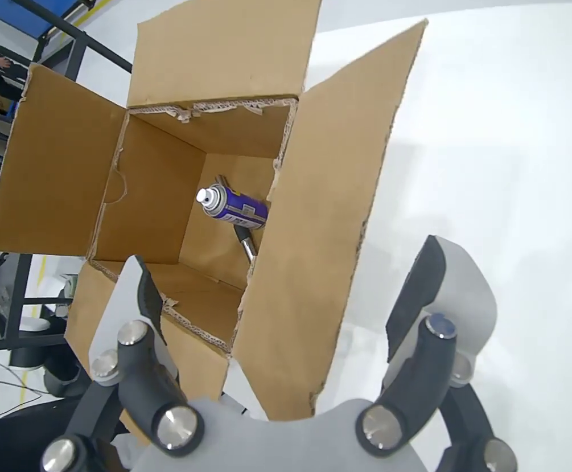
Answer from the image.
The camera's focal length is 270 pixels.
how far is it the spray can at pixel (233,208) to the spot at (72,175) -> roughly 23.5 cm
